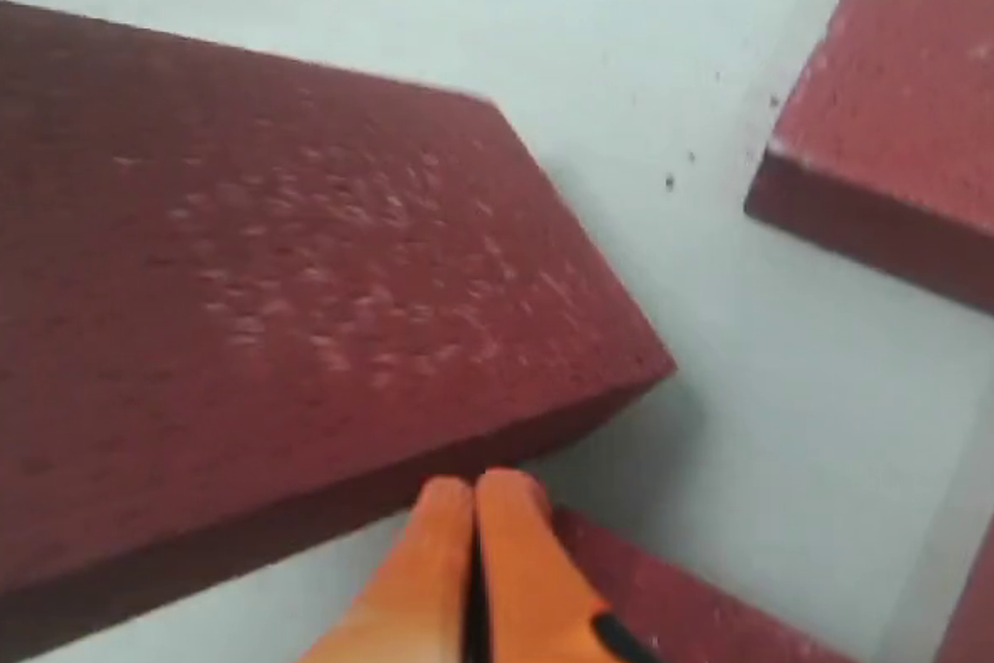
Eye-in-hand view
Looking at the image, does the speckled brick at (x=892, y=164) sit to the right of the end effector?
Yes.

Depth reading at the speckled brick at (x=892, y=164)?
24.0 centimetres.

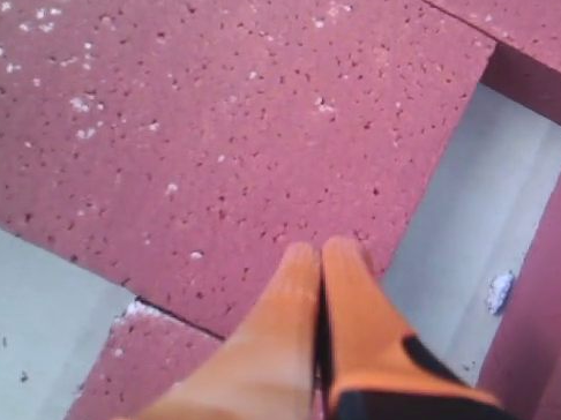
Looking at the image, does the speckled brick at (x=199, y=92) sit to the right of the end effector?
No.

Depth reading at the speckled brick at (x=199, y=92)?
16.8 centimetres.

